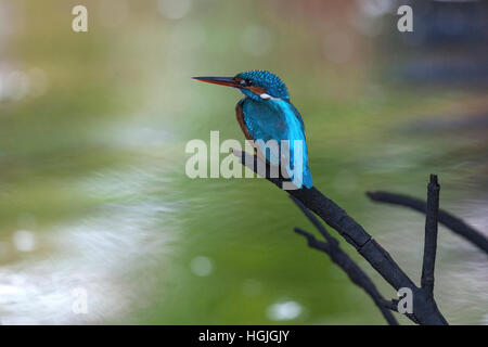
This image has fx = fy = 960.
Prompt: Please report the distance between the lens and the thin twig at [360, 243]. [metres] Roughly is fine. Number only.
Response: 0.70

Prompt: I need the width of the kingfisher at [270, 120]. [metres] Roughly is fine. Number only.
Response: 0.05

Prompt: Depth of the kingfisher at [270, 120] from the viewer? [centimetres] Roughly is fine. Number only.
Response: 79

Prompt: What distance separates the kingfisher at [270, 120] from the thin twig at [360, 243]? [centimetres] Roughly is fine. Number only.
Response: 15

